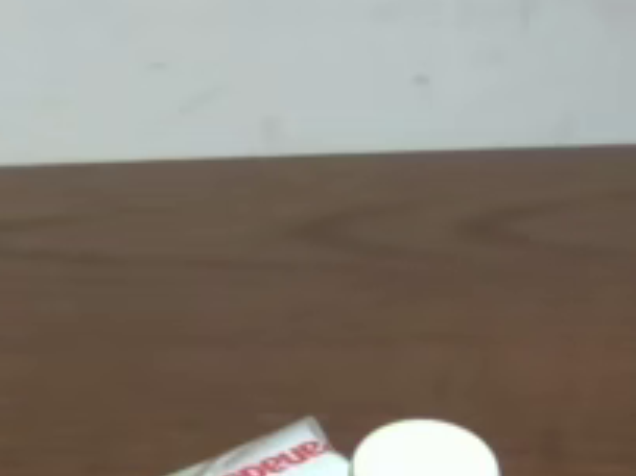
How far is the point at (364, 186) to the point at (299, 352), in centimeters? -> 17.0 centimeters.
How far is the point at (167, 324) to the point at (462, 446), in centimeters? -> 28.0 centimeters.
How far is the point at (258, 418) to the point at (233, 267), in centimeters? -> 12.5 centimeters.
